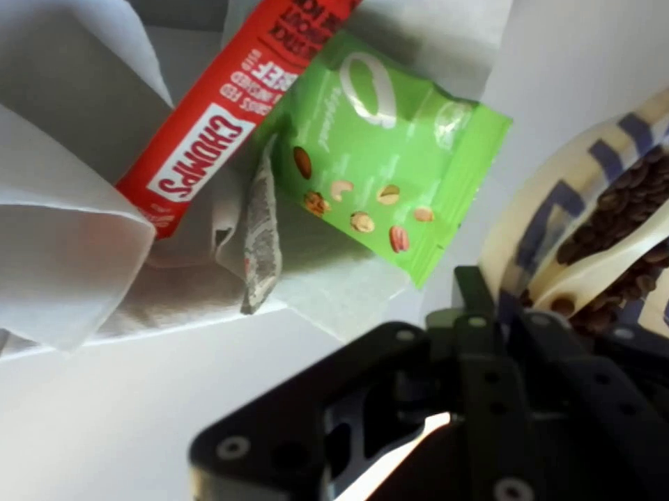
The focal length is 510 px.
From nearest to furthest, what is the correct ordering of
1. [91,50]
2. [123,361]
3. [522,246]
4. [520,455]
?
[520,455], [522,246], [91,50], [123,361]

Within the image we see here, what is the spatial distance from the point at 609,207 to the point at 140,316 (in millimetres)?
180

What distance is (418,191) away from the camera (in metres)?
0.20

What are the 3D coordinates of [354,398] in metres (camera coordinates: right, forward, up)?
(0.004, 0.100, -0.029)

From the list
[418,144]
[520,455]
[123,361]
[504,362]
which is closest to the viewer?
[520,455]

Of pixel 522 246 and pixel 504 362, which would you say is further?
pixel 522 246

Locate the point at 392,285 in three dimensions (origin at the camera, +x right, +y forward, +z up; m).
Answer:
(0.027, 0.233, -0.016)

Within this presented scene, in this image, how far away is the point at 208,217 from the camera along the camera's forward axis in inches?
9.18

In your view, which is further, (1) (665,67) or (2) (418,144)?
(1) (665,67)

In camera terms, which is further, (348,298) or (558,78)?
(558,78)

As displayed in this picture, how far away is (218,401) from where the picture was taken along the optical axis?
0.38m

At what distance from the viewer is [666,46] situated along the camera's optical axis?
390mm

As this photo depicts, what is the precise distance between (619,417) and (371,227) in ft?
0.48

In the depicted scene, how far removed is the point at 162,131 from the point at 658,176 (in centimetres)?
17.5

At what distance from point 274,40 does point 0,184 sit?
0.310ft

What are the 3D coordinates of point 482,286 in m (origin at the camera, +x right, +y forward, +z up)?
(0.043, 0.146, -0.011)

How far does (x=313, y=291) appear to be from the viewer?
0.23m

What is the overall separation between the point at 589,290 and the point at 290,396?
11.8 centimetres

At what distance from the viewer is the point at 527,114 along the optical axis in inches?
14.21

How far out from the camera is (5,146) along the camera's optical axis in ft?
0.57

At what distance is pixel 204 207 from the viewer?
9.17 inches

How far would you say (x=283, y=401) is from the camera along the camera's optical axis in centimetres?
9.7

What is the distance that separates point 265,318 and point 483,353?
0.870 feet
